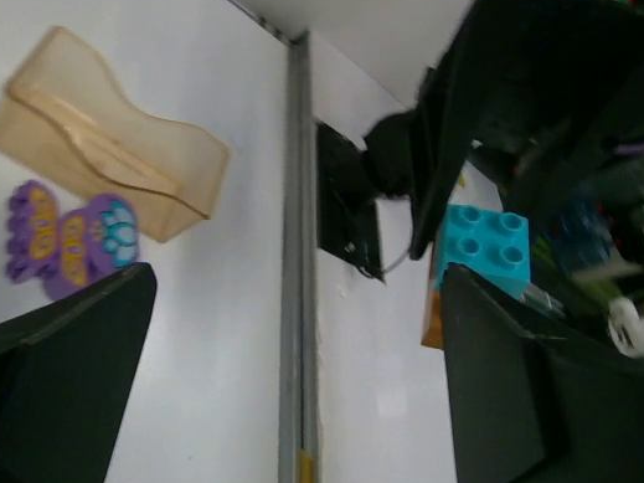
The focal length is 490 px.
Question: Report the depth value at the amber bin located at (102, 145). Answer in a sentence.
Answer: The amber bin located at (102, 145) lies at roughly 39.6 cm from the camera.

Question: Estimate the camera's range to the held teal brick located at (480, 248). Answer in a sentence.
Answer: Looking through the camera, the held teal brick located at (480, 248) is about 18.9 cm away.

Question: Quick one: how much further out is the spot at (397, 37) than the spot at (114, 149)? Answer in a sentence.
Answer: Taking the spot at (114, 149) as the reference, the spot at (397, 37) is farther away by 35.9 cm.

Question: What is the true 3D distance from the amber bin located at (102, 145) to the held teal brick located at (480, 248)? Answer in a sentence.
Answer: The segment joining the amber bin located at (102, 145) and the held teal brick located at (480, 248) has a length of 33.1 cm.

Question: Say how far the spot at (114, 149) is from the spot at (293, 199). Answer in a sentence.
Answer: Measured in 3D, the distance from the spot at (114, 149) to the spot at (293, 199) is 21.5 cm.

